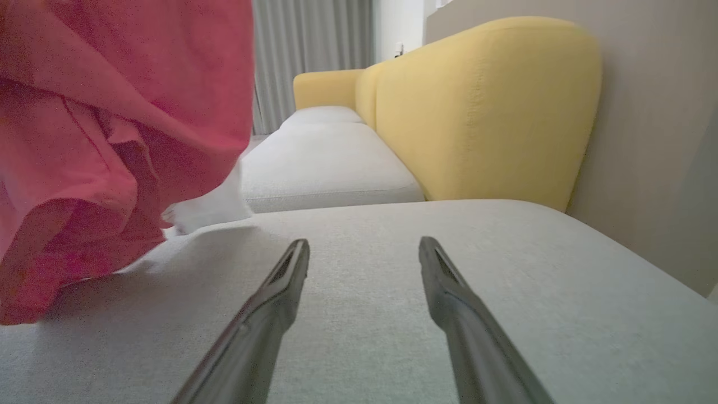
depth check: the surface at column 358, row 330 vs the beige wall panel at column 650, row 113, which is farther the beige wall panel at column 650, row 113
depth check: the surface at column 316, row 188 vs the surface at column 531, row 318, which is farther the surface at column 316, row 188
depth check: the surface at column 631, row 123 vs the surface at column 455, row 26, which is farther the surface at column 455, row 26
depth check: the surface at column 292, row 267 vs the surface at column 372, row 36, which is farther the surface at column 372, row 36
Tell me how far it is between the beige wall panel at column 650, row 113 and the surface at column 455, row 26. 102.1 centimeters
How far do you reckon the surface at column 531, row 318 is from the surface at column 358, row 330? 15.1 centimeters
Calculate the distance from the surface at column 292, row 267 to the surface at column 316, row 188. 58.3 centimeters
